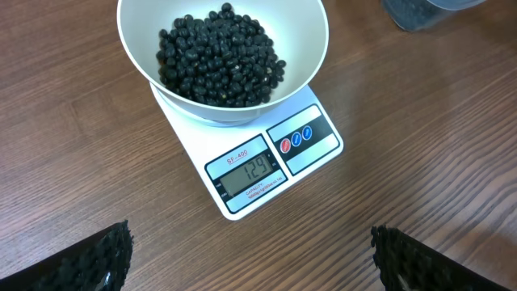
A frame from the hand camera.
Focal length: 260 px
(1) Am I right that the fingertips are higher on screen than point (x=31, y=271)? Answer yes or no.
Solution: yes
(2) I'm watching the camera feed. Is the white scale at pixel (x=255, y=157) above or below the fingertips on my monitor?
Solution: above
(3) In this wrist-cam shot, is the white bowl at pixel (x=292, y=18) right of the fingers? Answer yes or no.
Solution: yes
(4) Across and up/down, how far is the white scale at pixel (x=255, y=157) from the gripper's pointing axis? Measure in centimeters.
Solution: 0.4 centimeters left, then 5.5 centimeters down
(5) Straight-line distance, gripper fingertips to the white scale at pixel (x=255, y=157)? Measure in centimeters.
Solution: roughly 17.2 centimeters
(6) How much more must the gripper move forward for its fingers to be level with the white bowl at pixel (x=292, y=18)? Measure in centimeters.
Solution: roughly 21.8 centimeters
